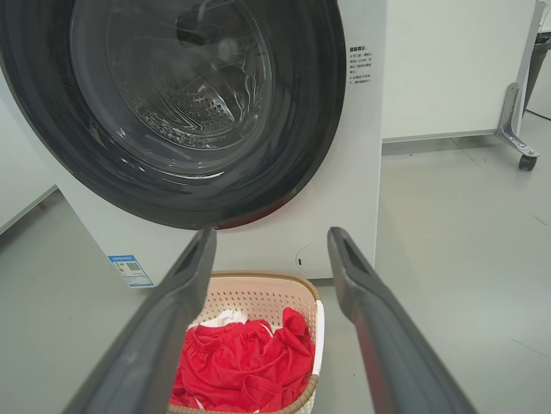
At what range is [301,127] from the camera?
410 mm

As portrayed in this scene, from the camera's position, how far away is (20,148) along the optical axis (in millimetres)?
1123

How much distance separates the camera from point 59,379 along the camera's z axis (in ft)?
1.851

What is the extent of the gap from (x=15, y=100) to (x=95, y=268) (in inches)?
23.36

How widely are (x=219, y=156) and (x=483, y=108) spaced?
0.978m

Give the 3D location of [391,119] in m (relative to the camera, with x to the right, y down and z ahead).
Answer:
(0.416, -0.311, 1.021)

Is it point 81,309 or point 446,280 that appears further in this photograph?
point 81,309

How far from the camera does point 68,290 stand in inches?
31.51

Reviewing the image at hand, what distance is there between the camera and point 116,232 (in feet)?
1.950

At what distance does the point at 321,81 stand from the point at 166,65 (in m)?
0.246

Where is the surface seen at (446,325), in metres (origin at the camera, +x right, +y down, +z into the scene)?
(0.322, 0.221, 0.501)

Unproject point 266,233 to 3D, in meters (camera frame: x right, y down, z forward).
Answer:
(-0.017, 0.053, 0.558)

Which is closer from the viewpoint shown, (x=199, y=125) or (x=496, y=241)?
(x=199, y=125)

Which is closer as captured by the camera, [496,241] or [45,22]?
[45,22]

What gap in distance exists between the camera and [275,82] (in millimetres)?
402

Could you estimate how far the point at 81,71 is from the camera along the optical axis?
442mm

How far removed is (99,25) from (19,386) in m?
0.721

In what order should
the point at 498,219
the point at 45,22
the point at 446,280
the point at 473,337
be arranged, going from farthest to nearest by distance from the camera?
the point at 498,219, the point at 446,280, the point at 473,337, the point at 45,22

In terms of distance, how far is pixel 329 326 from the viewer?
0.549 meters

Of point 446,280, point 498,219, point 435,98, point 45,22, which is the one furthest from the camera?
point 435,98

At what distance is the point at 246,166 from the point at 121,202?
0.241 meters

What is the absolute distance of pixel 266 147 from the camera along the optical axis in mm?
445

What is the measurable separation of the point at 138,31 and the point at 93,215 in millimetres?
354
